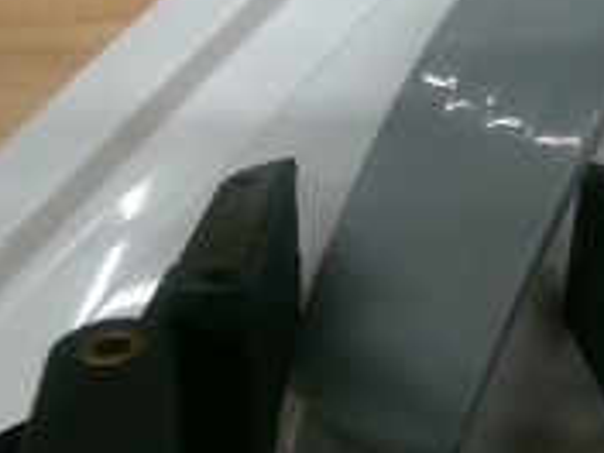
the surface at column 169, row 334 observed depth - 7 cm
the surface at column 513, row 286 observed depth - 8 cm
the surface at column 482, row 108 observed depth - 9 cm
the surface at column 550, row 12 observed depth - 9 cm
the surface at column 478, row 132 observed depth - 9 cm
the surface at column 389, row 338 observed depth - 9 cm
